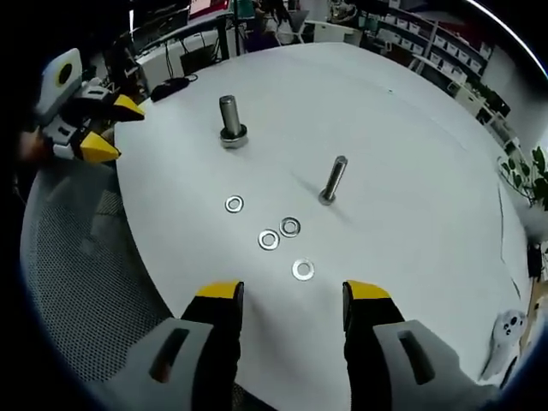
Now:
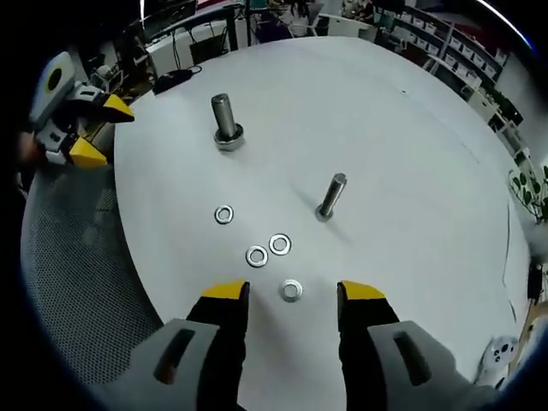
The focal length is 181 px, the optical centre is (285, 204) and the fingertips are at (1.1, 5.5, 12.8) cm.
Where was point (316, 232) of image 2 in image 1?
[321, 215]
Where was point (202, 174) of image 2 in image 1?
[210, 169]
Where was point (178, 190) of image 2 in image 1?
[187, 185]
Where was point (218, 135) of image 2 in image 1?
[224, 134]
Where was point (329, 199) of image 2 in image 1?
[332, 182]
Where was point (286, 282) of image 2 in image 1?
[298, 262]
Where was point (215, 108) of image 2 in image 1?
[222, 108]
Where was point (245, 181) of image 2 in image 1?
[251, 174]
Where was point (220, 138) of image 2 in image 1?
[226, 136]
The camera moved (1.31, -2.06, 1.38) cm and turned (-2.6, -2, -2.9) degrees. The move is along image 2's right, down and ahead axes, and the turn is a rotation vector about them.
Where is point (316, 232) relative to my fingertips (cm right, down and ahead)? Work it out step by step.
Match in image 1: (321, 215)
Lens distortion: small
With the camera's turn undone = (321, 215) rotated by (2.6, 2, 2.9) degrees = (327, 209)
Disparity in y = 209 - 232 = -23 px
Pixels from centre = 209 - 204 = 5 px
Depth = (focal length × move down - pixels from centre × move ahead) / disparity = (181 × (-2.06) - 5 × 1.38) / (-23) = (-372.86 - 6.9) / (-23) = -379.76 / (-23) = 16.5 cm
Right of the camera = (x - centre x) × depth / focal length = (316 - 285) × 16.5 / 181 = 2.8 cm
Down from the camera = (y - centre y) × depth / focal length = (232 - 204) × 16.5 / 181 = 2.6 cm
From the fingertips = (right, down, depth) - fingertips = (2.8, 2.6, 16.5) - (1.1, 5.5, 12.8) = (1.7, -2.9, 3.7) cm
Would closing now pinch that exact spot? no
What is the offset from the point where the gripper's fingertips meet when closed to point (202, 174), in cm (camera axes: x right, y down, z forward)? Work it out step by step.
Match in image 1: (210, 169)
Lens distortion: small
With the camera's turn undone = (210, 169) rotated by (2.6, 2, 2.9) degrees = (219, 157)
Disparity in x = 219 - 202 = 17 px
Pixels from centre = 219 - 285 = -66 px
Depth = (focal length × move right - pixels from centre × move ahead) / disparity = (181 × 1.31 - (-66) × 1.38) / 17 = (237.11 - (-91.08)) / 17 = 328.19 / 17 = 19.3 cm
Right of the camera ≈ -9.7 cm
Down from the camera ≈ -3.5 cm
From the fingertips = (right, down, depth) - fingertips = (-9.7, -3.5, 19.3) - (1.1, 5.5, 12.8) = (-10.8, -9.0, 6.5) cm
Would closing now pinch that exact spot? no
